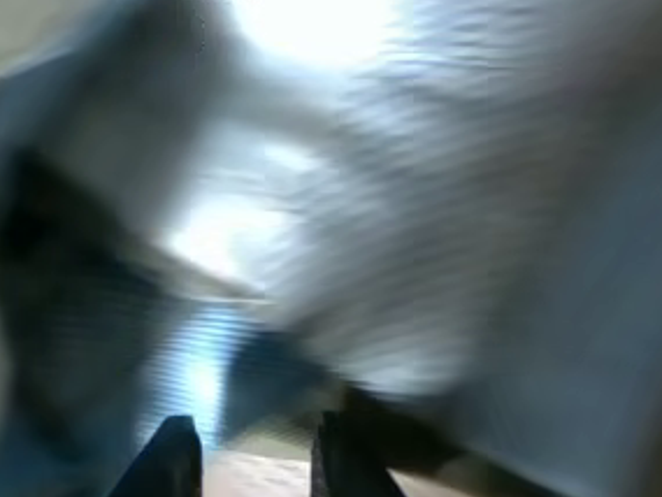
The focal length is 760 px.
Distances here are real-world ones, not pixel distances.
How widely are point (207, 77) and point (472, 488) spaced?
0.076m

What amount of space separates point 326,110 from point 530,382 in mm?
49

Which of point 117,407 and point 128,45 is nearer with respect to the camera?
point 128,45

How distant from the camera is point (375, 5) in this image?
0.087 metres

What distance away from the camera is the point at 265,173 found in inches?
3.85

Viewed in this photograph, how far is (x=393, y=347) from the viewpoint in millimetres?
109

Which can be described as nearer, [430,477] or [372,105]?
[372,105]

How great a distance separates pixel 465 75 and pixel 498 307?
1.30 inches

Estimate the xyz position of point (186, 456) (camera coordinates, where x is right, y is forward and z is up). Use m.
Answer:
(-0.016, 0.082, -0.022)

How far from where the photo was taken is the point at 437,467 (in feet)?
0.393

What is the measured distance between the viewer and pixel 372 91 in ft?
0.301

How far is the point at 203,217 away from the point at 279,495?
7.2cm

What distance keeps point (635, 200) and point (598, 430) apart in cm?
3.6

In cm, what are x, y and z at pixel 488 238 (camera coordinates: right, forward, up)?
(2.0, 10.0, 0.2)

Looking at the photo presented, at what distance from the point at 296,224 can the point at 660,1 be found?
50mm

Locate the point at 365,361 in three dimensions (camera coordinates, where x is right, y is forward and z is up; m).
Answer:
(0.005, 0.110, -0.016)

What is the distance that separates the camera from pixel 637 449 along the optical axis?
11.5 cm

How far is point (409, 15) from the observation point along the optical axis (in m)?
0.087

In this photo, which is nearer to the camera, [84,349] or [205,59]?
[205,59]

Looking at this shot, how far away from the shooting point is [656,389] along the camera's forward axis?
110mm

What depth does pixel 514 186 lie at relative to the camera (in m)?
0.096
